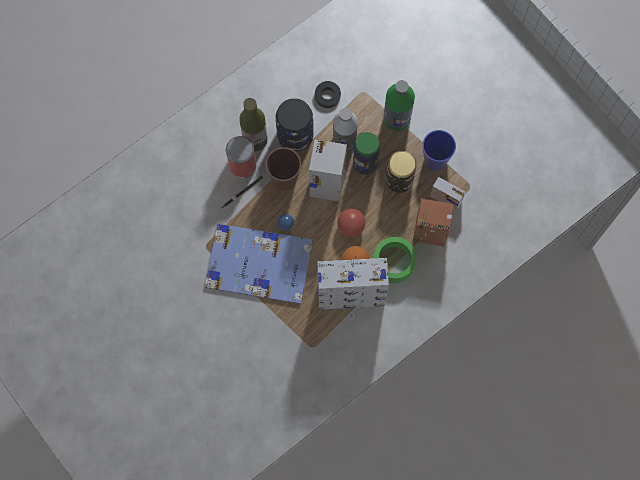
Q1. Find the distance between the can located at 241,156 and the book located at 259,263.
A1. Approx. 0.26 m

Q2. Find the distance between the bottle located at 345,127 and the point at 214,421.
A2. Approx. 0.74 m

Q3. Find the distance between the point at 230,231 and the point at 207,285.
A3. Approx. 0.14 m

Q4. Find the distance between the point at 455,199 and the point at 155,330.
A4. Approx. 0.76 m

